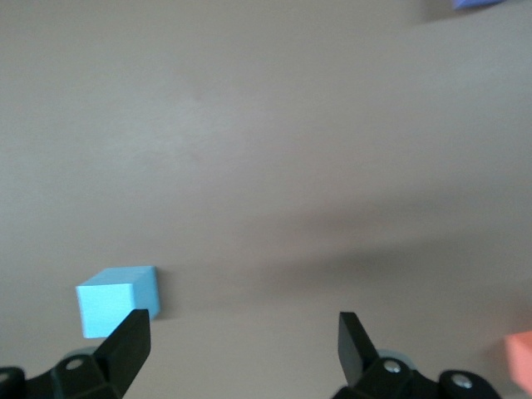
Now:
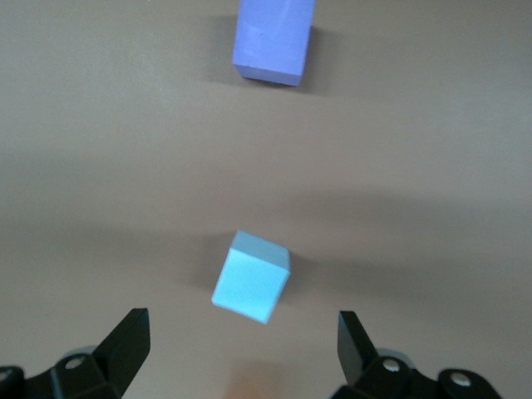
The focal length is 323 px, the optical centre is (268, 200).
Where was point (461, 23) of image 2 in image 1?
out of view
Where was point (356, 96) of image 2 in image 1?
out of view
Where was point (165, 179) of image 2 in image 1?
[407, 124]
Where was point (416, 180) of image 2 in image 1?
out of view
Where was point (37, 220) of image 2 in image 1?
[293, 204]
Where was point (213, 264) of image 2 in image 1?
[469, 192]
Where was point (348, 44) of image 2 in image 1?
out of view
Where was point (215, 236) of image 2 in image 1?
[465, 164]
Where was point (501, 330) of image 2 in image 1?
out of view
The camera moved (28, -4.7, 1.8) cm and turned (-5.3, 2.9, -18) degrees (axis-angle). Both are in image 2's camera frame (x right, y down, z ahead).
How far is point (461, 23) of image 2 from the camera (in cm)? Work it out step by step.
In image 1: out of view, so can't triangulate
Depth ≈ 31.4 cm
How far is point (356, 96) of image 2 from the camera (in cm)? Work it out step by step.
In image 1: out of view, so can't triangulate
Depth ≈ 33.0 cm
